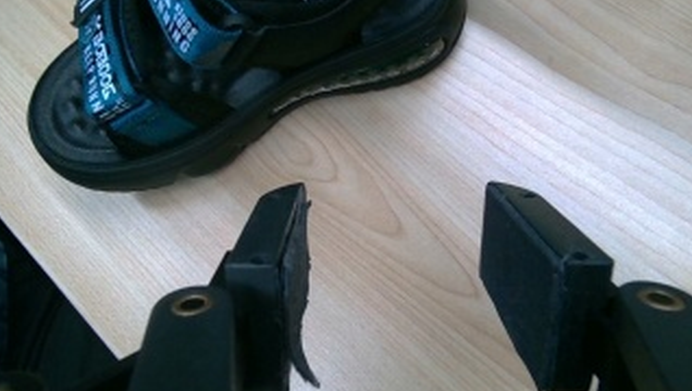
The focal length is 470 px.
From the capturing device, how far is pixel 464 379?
18.0cm

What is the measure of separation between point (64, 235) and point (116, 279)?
1.38 inches

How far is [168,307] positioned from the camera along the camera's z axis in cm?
6.9

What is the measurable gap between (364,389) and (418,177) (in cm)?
8.9

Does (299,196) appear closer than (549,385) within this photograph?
No

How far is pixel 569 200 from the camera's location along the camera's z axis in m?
0.191

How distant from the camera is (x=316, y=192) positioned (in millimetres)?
208

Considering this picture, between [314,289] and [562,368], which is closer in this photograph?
[562,368]

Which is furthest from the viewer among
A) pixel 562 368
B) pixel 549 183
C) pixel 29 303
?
pixel 29 303

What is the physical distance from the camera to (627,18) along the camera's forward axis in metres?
0.207

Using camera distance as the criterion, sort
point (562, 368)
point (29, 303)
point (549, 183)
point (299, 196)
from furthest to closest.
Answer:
point (29, 303) → point (549, 183) → point (299, 196) → point (562, 368)

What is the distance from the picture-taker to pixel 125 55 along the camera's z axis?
16.6 centimetres

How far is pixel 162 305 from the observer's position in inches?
2.72

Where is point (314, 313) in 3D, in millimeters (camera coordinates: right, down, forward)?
(-13, 48, 195)

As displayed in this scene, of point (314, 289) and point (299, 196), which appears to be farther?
point (314, 289)

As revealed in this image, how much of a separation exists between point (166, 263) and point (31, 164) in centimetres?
9.0

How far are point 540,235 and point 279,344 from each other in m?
0.046

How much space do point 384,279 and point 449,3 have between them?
116 mm

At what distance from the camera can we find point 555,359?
75mm

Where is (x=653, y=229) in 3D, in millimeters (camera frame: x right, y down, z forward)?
(121, 13, 183)

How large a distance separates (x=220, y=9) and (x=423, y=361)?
5.70 inches

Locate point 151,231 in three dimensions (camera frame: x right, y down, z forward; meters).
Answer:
(-0.087, 0.016, 0.214)

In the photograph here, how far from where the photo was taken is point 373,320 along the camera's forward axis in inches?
7.50
